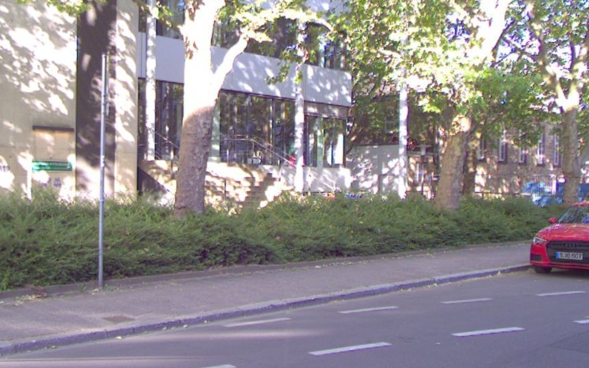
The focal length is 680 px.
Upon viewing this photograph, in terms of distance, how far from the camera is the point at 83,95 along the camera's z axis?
18.3m

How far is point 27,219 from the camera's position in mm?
9694

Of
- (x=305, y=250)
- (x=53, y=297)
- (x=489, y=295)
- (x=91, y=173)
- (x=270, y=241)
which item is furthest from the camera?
(x=91, y=173)

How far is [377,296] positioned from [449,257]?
511cm

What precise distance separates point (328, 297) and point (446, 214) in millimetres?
7930

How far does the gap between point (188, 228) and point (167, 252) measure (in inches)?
31.6

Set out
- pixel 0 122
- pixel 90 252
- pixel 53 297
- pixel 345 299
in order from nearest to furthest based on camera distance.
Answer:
pixel 53 297 → pixel 90 252 → pixel 345 299 → pixel 0 122

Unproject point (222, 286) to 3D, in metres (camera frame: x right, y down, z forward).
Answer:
(-1.07, 1.45, 10.02)

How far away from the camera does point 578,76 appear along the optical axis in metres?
25.6

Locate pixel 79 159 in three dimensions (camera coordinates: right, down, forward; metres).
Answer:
(-5.92, -0.64, 18.18)

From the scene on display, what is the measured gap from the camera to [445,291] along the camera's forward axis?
37.0 ft

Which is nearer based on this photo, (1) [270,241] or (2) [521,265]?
(1) [270,241]

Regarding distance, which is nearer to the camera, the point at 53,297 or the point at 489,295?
the point at 53,297

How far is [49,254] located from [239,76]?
21.6 meters

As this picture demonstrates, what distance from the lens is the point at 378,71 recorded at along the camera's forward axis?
4266 centimetres

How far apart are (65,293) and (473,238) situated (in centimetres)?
1184

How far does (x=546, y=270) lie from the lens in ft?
47.6

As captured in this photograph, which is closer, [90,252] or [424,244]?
[90,252]

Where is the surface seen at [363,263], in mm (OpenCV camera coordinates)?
(1266, 1457, 13568)

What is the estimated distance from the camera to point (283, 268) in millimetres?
12161

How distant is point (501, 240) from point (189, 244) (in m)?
10.7

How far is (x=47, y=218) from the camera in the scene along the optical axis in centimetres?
998

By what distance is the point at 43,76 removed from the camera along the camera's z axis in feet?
56.6
